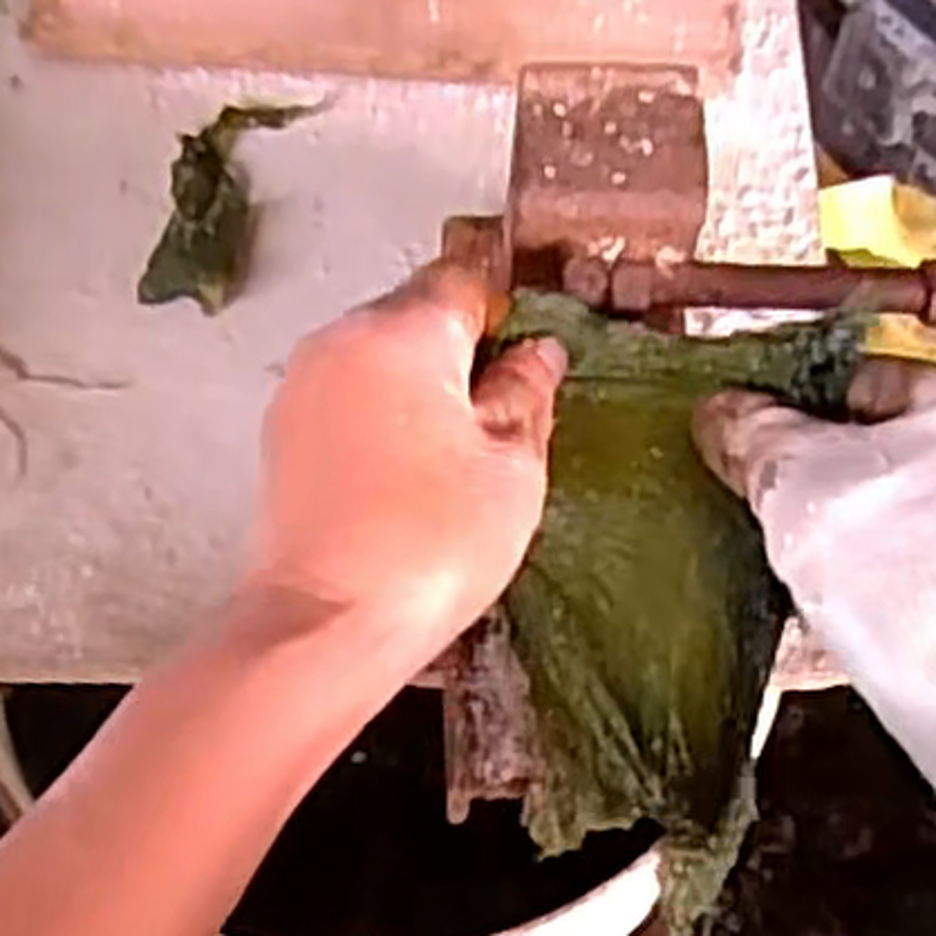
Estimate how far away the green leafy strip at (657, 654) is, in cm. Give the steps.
Edges: (820, 314), (676, 935)
Real size ≈ 17.7 cm
Apparent size = √((820 − 676)² + (935 − 314)²) = 637 px
Focal length ≈ 1570 px
Distance = focal length × real size / apparent size = 1570 × 17.7 / 637 = 43.6 cm
